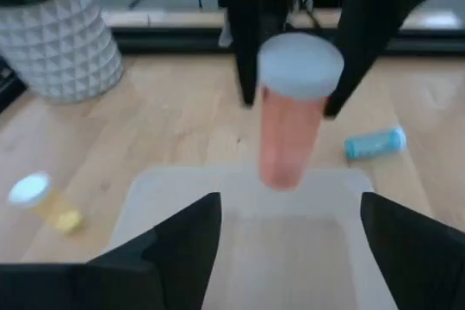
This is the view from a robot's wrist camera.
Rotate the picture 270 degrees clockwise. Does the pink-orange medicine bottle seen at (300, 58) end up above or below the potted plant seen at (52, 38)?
above
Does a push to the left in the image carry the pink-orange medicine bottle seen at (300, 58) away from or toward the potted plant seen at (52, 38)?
toward
